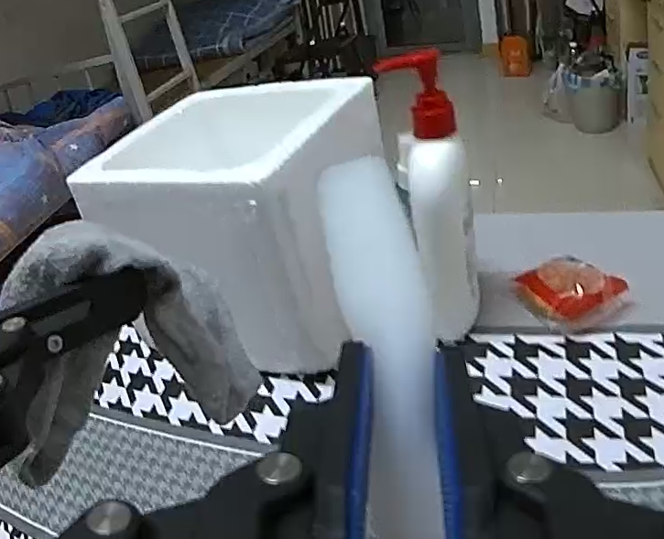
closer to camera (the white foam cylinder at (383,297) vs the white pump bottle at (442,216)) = the white foam cylinder
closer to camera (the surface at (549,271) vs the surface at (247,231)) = the surface at (247,231)
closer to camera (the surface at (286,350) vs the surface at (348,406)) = the surface at (348,406)
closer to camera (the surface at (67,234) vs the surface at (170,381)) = the surface at (67,234)
